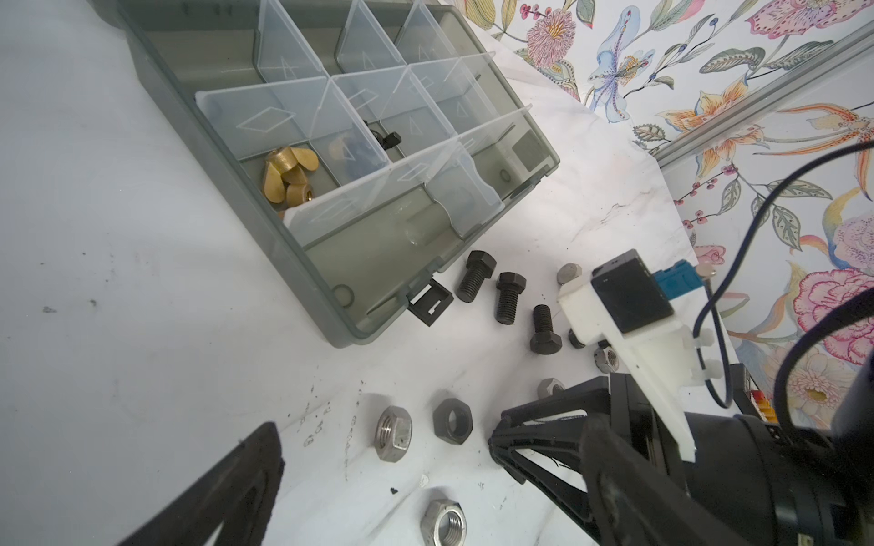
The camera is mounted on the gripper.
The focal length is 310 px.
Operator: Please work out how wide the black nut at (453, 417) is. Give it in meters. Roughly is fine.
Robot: That'd be about 0.03 meters.
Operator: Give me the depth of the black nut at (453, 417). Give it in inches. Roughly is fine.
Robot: 8 inches or so.
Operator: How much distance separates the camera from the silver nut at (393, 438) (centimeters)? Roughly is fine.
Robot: Close to 17 centimeters.
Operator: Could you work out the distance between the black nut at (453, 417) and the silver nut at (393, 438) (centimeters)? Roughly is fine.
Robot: About 5 centimeters apart.
